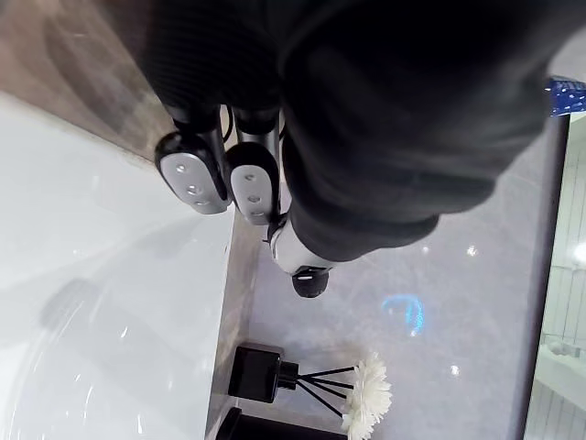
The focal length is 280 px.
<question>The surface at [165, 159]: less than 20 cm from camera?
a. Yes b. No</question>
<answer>a. Yes</answer>
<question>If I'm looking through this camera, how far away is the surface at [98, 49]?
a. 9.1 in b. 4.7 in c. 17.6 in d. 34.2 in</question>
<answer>b. 4.7 in</answer>
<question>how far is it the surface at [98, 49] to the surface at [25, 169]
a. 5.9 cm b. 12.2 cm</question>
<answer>a. 5.9 cm</answer>
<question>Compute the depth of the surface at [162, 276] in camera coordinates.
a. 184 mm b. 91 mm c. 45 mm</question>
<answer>a. 184 mm</answer>
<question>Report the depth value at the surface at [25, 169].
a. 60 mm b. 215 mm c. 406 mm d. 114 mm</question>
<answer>d. 114 mm</answer>
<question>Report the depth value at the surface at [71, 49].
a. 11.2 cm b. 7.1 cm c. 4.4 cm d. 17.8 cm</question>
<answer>a. 11.2 cm</answer>
